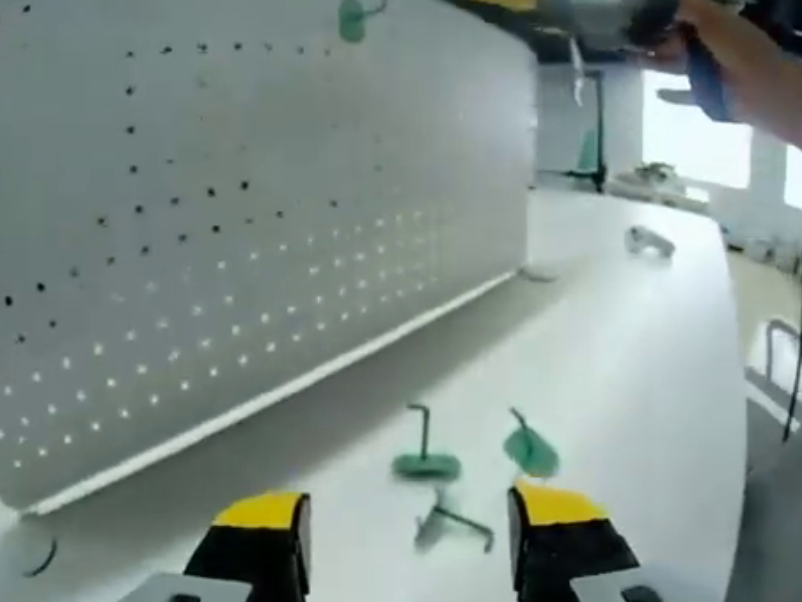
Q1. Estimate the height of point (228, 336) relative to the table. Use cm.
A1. 7.3

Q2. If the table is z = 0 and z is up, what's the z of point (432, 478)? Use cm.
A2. 0.0

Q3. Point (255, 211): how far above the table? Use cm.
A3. 15.7

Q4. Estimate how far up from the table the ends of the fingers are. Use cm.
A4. 9.5

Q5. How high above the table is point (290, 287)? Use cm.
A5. 9.3

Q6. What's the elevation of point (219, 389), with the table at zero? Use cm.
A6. 3.4

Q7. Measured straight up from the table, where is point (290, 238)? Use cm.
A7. 13.1

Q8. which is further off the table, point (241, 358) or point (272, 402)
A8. point (241, 358)

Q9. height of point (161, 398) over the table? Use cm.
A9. 4.9

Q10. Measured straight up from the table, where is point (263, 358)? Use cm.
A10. 4.3

